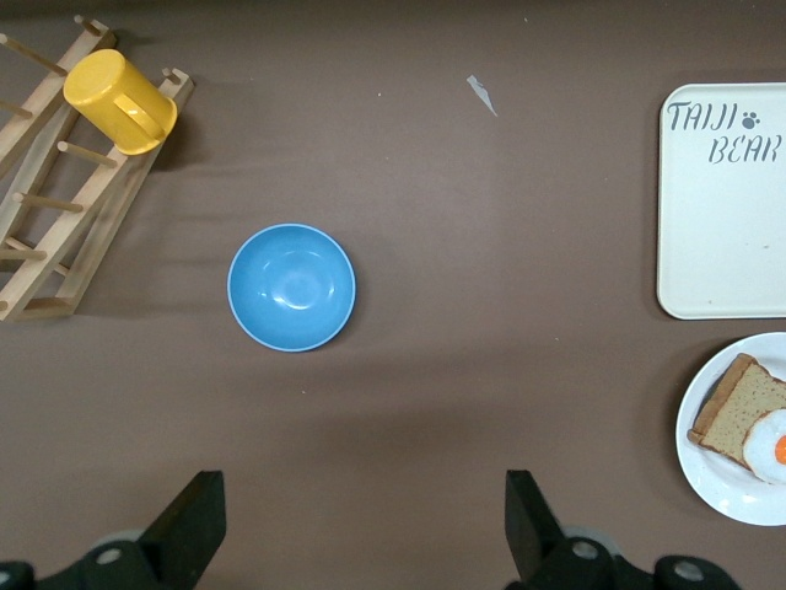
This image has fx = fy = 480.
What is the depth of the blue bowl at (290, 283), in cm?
49.9
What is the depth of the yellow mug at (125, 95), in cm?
44.4
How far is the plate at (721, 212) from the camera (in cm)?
54.6
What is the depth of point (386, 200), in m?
0.543
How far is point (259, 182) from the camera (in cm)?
54.1
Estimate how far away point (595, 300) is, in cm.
55.0
